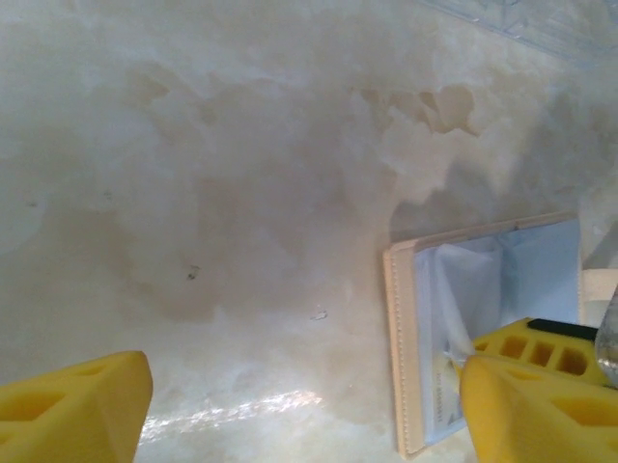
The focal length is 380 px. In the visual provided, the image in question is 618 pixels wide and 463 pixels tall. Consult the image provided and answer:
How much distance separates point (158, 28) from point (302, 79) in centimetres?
5.8

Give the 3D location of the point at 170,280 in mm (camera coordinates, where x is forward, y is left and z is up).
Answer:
(134, 47, -16)

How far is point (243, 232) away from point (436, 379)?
4.94 inches

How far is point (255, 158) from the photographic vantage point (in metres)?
0.15

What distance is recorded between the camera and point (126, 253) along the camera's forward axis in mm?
128

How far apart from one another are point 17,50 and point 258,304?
114 millimetres

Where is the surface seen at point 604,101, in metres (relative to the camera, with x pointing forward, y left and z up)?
(0.272, -0.219, 0.096)

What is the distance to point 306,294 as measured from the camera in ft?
0.52

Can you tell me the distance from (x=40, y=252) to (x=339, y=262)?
0.11 m

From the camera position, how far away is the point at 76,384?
0.07m

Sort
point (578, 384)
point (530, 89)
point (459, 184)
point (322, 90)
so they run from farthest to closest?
point (530, 89)
point (459, 184)
point (322, 90)
point (578, 384)

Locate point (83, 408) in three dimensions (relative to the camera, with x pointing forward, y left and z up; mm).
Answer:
(67, 39, -31)

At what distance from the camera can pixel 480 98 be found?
0.21 meters

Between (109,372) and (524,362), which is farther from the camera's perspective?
(524,362)

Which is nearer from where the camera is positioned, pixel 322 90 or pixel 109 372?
pixel 109 372

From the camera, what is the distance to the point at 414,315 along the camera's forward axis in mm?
185

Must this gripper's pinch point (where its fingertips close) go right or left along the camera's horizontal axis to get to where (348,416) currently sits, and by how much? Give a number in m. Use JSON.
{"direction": "right", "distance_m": 0.020}

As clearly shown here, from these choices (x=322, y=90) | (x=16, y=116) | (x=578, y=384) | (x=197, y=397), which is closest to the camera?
(x=578, y=384)

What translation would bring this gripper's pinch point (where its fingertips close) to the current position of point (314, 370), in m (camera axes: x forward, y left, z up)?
(0.067, -0.004, -0.024)

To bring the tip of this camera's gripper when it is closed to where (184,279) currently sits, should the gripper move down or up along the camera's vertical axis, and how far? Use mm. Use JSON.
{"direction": "up", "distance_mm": 18}

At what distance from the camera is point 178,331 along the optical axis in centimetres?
13.5

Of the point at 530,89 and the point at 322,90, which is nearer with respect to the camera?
the point at 322,90

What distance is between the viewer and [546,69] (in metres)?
0.24

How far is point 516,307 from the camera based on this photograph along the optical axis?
0.21m

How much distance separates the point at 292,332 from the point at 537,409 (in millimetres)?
102

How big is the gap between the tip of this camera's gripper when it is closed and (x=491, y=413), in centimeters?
4.2
